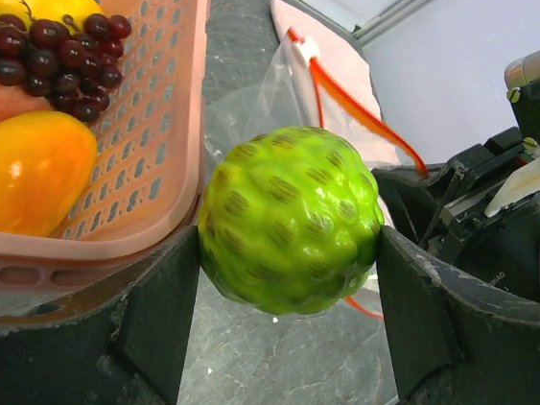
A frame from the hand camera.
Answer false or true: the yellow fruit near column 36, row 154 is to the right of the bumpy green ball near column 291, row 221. false
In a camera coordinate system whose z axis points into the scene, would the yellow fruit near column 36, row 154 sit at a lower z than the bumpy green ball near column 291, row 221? no
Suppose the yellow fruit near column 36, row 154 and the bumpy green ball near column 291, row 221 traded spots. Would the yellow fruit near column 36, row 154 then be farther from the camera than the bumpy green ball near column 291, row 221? no
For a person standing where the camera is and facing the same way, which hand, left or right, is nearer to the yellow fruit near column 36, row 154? left
